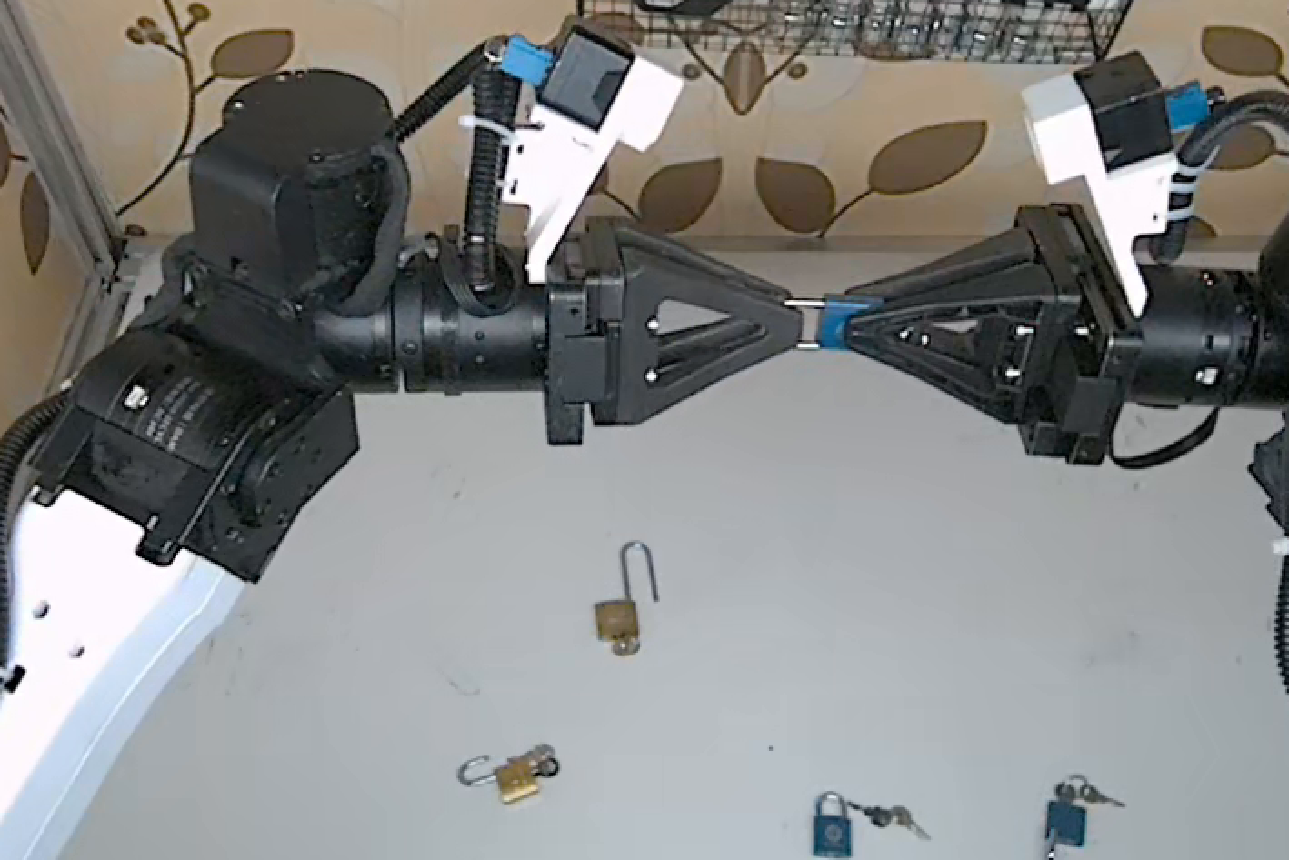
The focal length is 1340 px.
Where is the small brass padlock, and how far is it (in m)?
(517, 780), 0.904 m
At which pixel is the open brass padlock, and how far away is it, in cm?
(617, 622), 98.2 cm
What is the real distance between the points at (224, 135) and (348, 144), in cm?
4.0
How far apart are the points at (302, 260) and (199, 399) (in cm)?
5.7
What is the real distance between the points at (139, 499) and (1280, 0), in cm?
98.5
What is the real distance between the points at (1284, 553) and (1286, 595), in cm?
1.7
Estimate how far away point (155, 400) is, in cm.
44.0
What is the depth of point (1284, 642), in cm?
49.9
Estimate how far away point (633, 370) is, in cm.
51.3
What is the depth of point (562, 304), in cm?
47.0
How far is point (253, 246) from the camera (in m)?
0.439
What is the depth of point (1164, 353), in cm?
52.0
